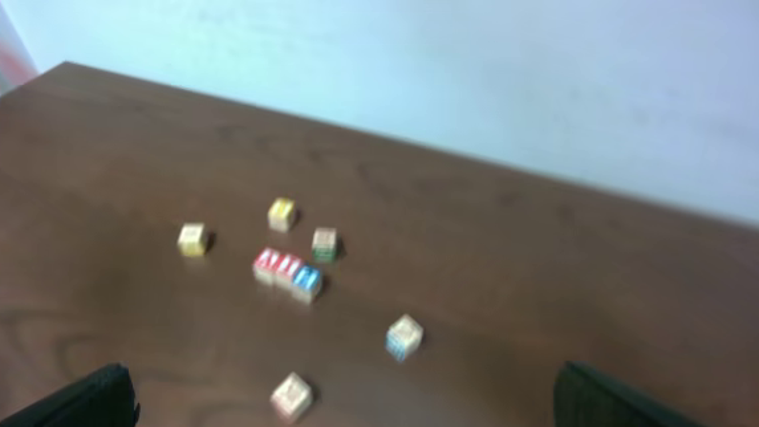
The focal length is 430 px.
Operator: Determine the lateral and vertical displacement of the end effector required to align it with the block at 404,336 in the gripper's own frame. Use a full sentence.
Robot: It's 0.076 m right and 0.243 m down in the gripper's frame.
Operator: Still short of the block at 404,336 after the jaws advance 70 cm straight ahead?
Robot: No.
